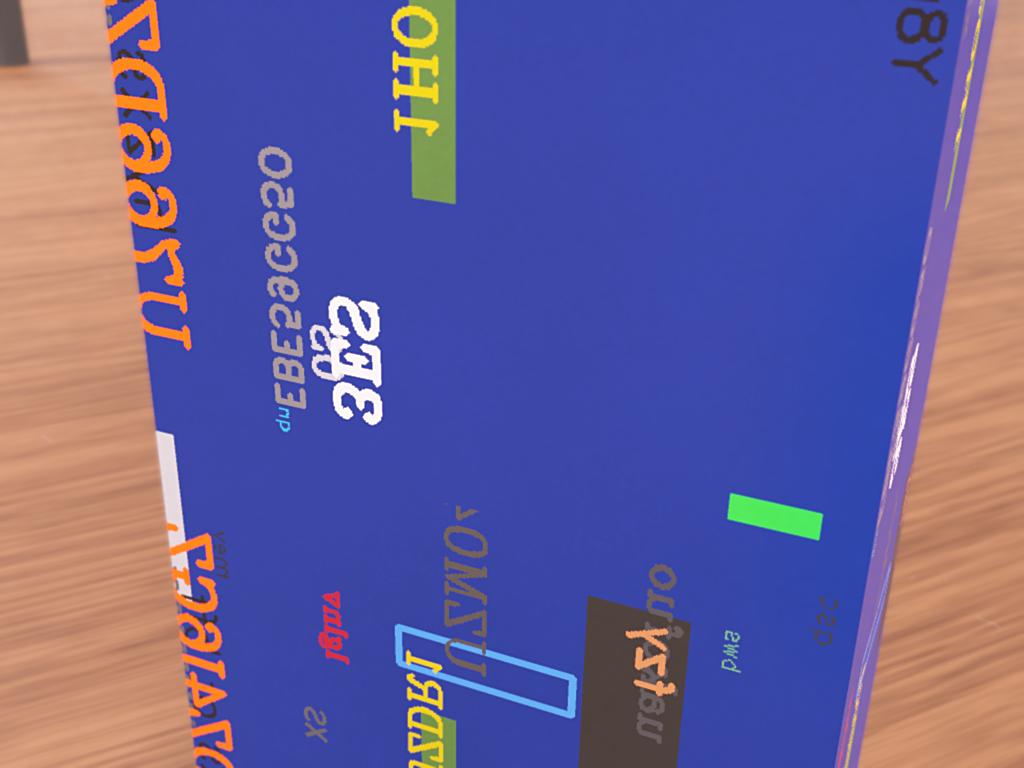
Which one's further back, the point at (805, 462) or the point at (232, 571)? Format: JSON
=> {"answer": "point at (232, 571)"}
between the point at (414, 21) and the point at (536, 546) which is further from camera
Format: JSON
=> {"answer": "point at (536, 546)"}
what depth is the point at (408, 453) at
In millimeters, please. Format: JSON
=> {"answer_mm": 149}
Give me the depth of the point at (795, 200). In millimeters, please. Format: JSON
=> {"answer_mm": 117}
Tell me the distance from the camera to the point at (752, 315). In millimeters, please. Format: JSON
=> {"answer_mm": 124}
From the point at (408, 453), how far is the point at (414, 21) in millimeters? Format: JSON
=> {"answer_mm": 51}
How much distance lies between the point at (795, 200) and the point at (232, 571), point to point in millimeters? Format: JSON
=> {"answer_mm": 95}
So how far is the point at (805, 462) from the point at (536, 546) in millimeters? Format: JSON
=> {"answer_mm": 35}
